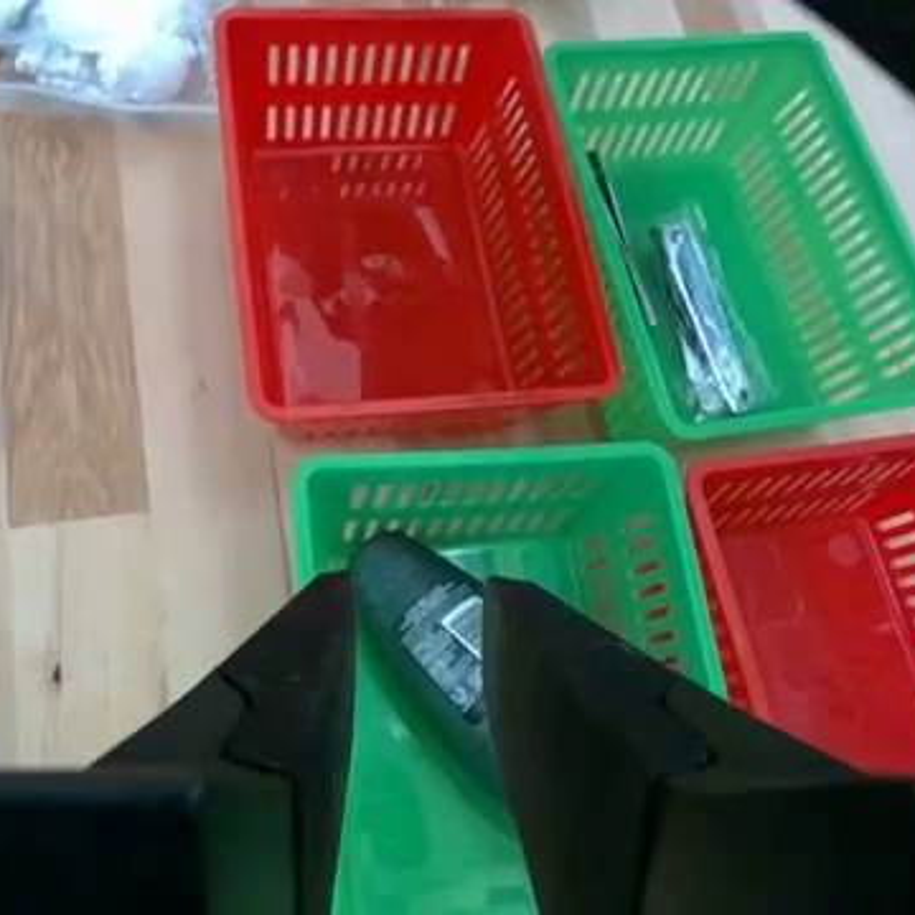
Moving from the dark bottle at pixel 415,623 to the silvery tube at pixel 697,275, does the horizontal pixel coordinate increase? yes
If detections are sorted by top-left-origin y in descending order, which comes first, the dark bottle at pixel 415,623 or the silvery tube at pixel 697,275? the dark bottle
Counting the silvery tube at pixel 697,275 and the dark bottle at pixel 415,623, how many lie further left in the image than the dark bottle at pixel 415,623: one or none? none
